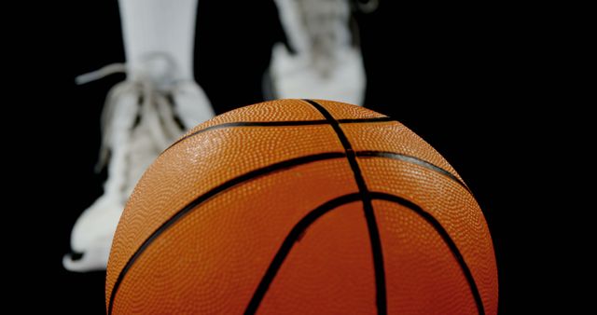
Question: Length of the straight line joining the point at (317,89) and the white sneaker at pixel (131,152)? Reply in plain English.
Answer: The actual distance between the point at (317,89) and the white sneaker at pixel (131,152) is close to 303 mm.

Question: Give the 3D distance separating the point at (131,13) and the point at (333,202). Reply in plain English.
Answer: The direct distance between the point at (131,13) and the point at (333,202) works out to 382 mm.

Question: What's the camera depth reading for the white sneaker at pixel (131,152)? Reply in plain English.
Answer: The scene depth at the white sneaker at pixel (131,152) is 804 mm.

